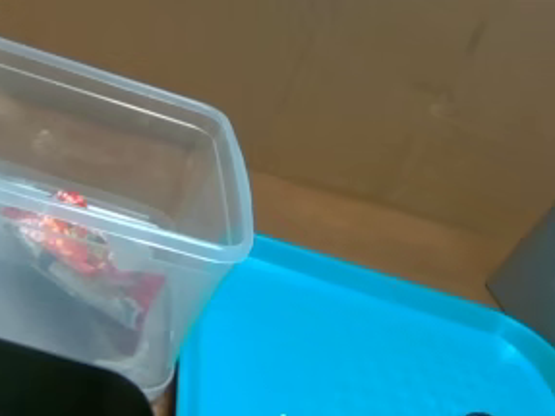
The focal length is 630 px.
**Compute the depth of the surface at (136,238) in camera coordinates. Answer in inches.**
Roughly 10.1 inches from the viewpoint.

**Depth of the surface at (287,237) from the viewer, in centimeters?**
The surface at (287,237) sits about 54.6 centimeters away.

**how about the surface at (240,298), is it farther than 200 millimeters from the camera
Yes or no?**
yes

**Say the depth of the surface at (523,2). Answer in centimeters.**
Roughly 61.5 centimeters from the viewpoint.

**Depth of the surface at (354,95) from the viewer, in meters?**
It's about 0.632 meters away.

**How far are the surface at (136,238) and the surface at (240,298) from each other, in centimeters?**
Somewhere around 18.5 centimeters.

